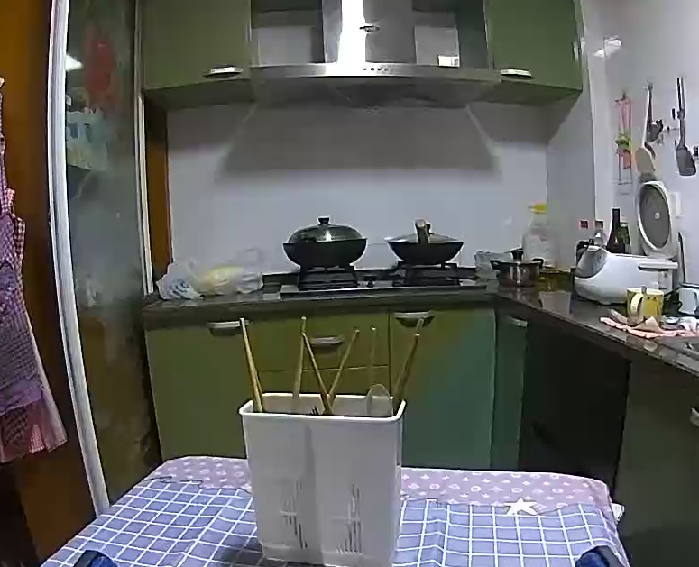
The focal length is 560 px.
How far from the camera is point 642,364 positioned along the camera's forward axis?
1.042 m

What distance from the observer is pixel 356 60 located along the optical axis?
2.116 metres

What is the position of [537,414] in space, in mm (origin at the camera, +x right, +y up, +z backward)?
(589, -390, -1631)

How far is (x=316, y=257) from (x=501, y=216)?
3.116 feet

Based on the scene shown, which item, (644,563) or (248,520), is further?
(644,563)

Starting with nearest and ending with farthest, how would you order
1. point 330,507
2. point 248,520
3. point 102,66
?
1. point 330,507
2. point 248,520
3. point 102,66

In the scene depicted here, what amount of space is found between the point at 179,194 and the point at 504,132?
1507 millimetres

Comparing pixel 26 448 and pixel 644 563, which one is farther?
pixel 26 448

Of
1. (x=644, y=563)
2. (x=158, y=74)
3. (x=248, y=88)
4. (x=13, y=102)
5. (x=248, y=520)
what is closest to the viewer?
(x=248, y=520)

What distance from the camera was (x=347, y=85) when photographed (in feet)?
6.885

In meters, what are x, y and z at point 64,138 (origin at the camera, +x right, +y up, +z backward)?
(-0.717, 0.408, -1.271)

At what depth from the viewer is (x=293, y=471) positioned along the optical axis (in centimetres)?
47.6

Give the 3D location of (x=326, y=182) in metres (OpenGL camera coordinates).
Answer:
(-0.097, 0.451, -2.444)

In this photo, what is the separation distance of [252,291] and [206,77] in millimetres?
862

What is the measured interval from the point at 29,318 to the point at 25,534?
768 mm

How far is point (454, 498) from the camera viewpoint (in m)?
0.615

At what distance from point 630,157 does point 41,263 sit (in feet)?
6.667

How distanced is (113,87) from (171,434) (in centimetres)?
129.7

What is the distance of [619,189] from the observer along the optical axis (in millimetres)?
2044

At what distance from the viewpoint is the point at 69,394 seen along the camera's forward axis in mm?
1366

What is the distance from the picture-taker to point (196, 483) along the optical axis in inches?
26.62

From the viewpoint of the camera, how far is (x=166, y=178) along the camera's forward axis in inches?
92.40

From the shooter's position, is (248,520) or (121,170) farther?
(121,170)
